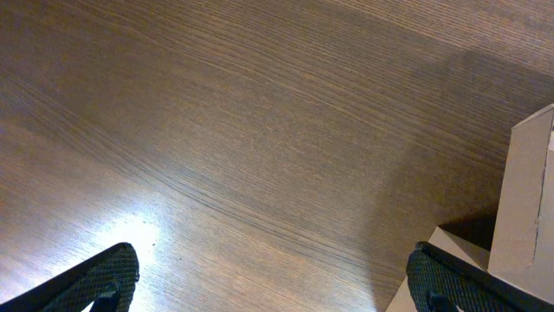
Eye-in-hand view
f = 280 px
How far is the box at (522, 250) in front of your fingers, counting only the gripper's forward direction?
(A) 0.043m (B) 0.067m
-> (B) 0.067m
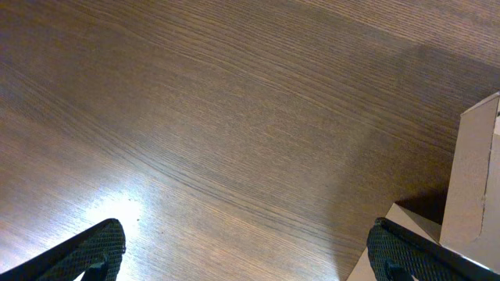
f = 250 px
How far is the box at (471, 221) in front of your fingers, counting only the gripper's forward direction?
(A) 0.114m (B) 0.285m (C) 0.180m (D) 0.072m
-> (D) 0.072m
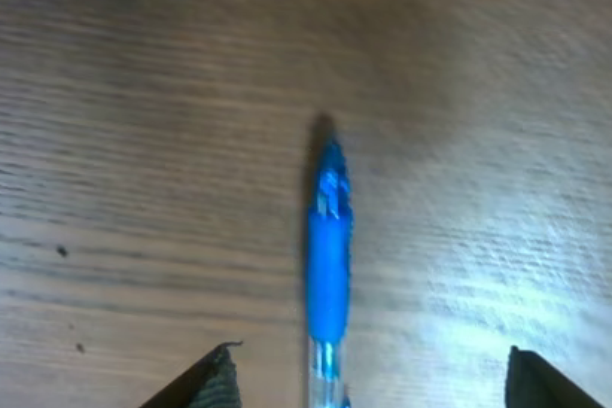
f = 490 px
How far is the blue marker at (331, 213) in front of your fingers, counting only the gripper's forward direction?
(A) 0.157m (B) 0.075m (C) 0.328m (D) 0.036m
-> (D) 0.036m
